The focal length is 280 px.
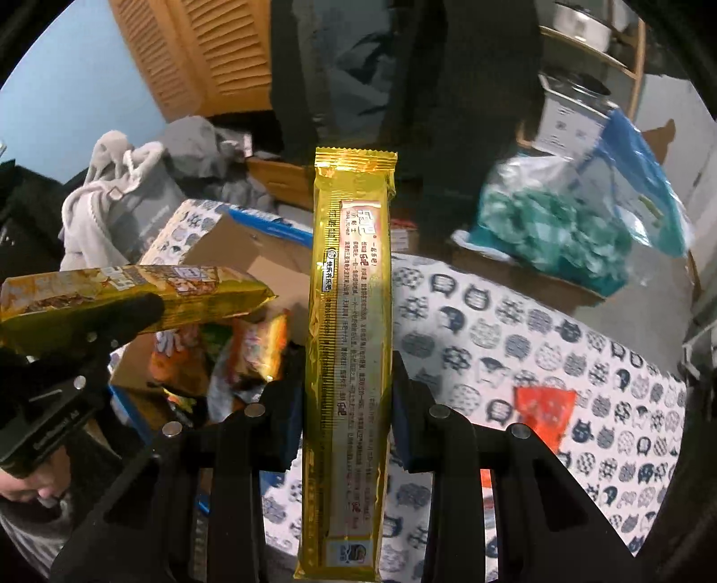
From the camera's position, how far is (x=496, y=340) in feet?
1.057

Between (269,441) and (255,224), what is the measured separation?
0.329 metres

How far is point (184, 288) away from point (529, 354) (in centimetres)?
38.9

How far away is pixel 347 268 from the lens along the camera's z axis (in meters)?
0.105

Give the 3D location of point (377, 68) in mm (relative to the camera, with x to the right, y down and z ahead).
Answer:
(59, -435, 413)

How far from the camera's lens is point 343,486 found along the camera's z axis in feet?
0.267

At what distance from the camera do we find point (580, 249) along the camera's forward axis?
0.327 m

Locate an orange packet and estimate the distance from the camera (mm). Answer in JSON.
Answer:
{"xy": [545, 411], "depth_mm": 239}

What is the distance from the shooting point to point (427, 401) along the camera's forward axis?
0.277 ft

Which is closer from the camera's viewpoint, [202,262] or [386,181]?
[386,181]

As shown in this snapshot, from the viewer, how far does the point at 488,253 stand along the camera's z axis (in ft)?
1.440

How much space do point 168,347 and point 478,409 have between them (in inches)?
14.67

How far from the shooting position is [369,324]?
98 mm

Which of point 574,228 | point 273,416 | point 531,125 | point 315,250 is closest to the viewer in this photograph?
point 273,416

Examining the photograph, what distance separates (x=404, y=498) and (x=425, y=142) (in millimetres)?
612

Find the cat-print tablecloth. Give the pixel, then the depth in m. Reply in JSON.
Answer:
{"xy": [516, 323], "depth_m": 0.321}

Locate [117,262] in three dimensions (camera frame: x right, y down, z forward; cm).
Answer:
(-49.6, -6.1, 44.1)

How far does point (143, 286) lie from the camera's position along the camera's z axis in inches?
5.10

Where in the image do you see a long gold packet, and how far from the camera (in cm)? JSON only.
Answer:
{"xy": [350, 341], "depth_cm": 9.7}

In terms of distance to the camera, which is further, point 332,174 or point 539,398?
point 539,398
